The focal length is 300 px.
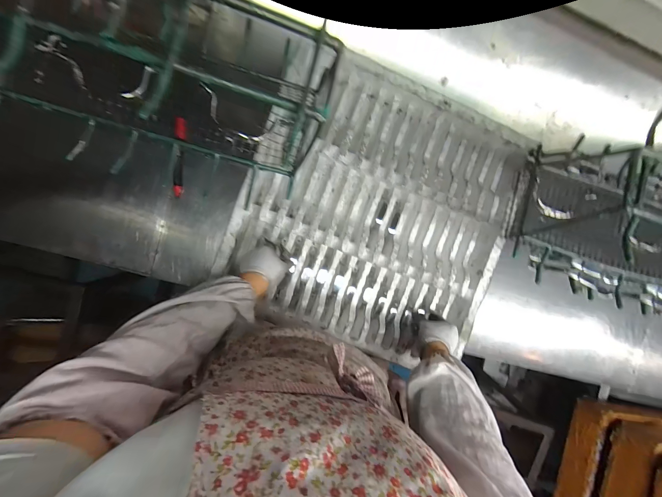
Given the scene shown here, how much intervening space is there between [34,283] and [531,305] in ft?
3.72

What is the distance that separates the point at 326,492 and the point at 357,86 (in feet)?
2.15

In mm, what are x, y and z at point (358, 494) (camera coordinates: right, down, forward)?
(16, 143, 172)

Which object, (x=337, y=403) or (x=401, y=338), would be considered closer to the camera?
(x=337, y=403)

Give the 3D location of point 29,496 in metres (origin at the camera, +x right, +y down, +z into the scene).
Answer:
(-0.172, 0.142, 0.169)

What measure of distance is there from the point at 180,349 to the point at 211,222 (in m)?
0.34

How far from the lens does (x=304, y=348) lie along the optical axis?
415 mm

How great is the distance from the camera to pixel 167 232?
62.1 cm

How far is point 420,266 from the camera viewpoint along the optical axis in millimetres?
607

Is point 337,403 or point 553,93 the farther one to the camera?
point 553,93

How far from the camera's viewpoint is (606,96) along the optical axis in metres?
0.76

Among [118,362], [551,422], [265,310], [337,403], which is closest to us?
[337,403]

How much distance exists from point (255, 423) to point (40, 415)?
0.19m

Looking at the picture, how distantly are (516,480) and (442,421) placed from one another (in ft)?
0.32

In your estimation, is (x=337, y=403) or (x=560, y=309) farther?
(x=560, y=309)

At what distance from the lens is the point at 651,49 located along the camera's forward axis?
791 mm

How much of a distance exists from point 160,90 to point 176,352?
0.904 ft

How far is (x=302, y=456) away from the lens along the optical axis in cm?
18.0

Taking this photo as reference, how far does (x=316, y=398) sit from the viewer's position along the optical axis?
0.775 feet

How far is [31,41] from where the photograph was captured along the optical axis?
0.32 metres

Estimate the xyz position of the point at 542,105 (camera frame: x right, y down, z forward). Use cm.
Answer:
(49.7, -33.7, 69.7)

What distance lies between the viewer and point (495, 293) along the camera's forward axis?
738 mm

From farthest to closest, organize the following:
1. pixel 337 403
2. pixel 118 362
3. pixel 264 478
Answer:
pixel 118 362, pixel 337 403, pixel 264 478
